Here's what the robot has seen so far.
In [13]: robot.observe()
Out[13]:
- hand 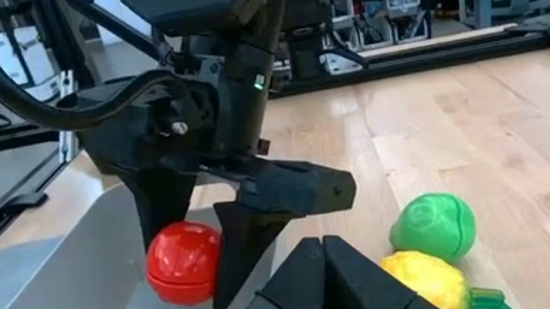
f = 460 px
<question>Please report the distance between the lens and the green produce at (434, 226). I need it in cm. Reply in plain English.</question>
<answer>The image puts the green produce at (434, 226) at a depth of 31 centimeters.</answer>
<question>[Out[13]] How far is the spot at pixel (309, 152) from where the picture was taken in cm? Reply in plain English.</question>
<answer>In camera coordinates, the spot at pixel (309, 152) has a depth of 55 centimeters.</answer>
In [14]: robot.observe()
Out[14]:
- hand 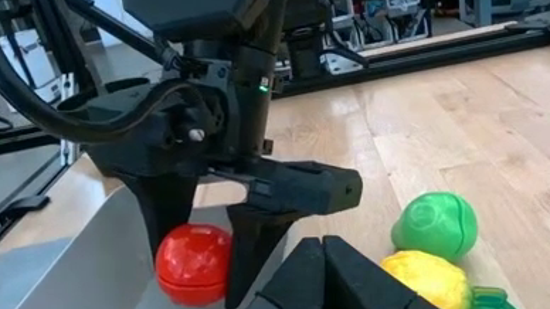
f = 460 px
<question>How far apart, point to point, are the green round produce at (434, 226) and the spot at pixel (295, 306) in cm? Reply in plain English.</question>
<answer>The actual distance between the green round produce at (434, 226) and the spot at pixel (295, 306) is close to 26 centimeters.</answer>
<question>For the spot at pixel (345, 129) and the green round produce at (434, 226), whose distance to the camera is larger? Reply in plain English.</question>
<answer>Depth comparison of the spot at pixel (345, 129) and the green round produce at (434, 226): the farther is the spot at pixel (345, 129).</answer>
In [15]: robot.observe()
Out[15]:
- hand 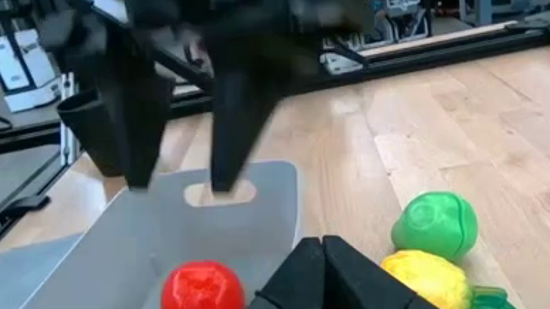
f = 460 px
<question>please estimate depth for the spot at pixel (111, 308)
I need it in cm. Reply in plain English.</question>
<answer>In this image, the depth of the spot at pixel (111, 308) is roughly 32 centimeters.</answer>
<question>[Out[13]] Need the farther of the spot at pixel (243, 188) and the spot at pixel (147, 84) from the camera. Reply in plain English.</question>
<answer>Of the spot at pixel (243, 188) and the spot at pixel (147, 84), the one farther from the camera is the spot at pixel (243, 188).</answer>
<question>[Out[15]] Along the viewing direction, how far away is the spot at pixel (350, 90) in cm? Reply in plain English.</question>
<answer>The distance between the lens and the spot at pixel (350, 90) is 72 centimeters.</answer>
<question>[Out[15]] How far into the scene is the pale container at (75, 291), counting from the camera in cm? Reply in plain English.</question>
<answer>Along the camera's viewing axis, the pale container at (75, 291) is 29 centimeters out.</answer>
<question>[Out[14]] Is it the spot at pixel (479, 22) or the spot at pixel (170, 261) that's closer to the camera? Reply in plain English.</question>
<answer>The nearer to the camera, of the spot at pixel (479, 22) and the spot at pixel (170, 261), is the spot at pixel (170, 261).</answer>
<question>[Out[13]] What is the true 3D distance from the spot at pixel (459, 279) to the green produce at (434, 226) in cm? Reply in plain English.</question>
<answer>The distance separating the spot at pixel (459, 279) and the green produce at (434, 226) is roughly 5 centimeters.</answer>
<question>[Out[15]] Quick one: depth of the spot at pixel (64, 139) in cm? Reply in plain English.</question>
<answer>The camera sees the spot at pixel (64, 139) at a depth of 71 centimeters.</answer>
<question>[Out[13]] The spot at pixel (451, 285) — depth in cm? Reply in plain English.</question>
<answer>The z-distance from the camera to the spot at pixel (451, 285) is 26 centimeters.</answer>
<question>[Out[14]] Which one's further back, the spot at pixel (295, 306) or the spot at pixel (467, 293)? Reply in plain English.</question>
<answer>As for the spot at pixel (295, 306) and the spot at pixel (467, 293), the farther away is the spot at pixel (467, 293).</answer>
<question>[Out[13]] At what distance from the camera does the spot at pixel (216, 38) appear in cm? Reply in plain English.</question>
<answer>Looking through the camera, the spot at pixel (216, 38) is about 25 centimeters away.</answer>
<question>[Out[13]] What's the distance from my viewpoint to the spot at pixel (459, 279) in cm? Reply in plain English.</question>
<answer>The z-distance from the camera to the spot at pixel (459, 279) is 27 centimeters.</answer>
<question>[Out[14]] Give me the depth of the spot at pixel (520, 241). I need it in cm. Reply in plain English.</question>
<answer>The camera depth at the spot at pixel (520, 241) is 33 centimeters.</answer>
